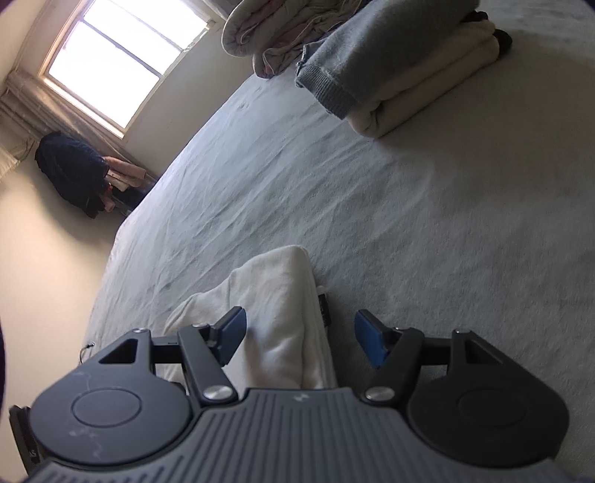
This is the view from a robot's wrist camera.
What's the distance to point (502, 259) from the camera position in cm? Somewhere near 11.9 cm.
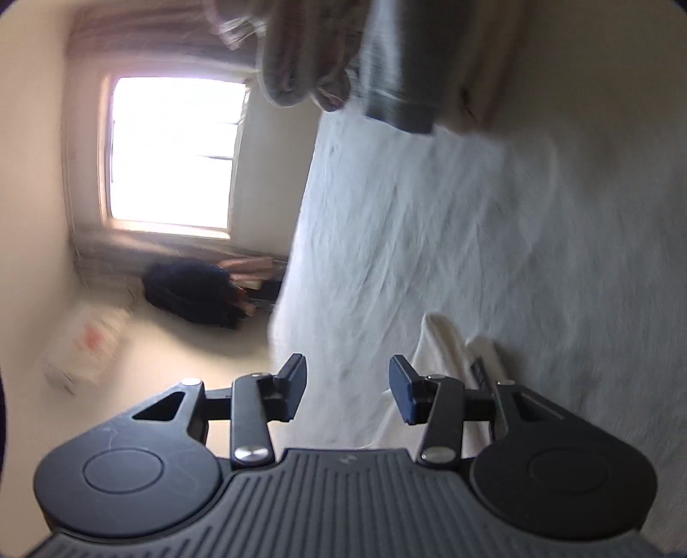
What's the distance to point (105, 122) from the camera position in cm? Somewhere near 184.7 cm.
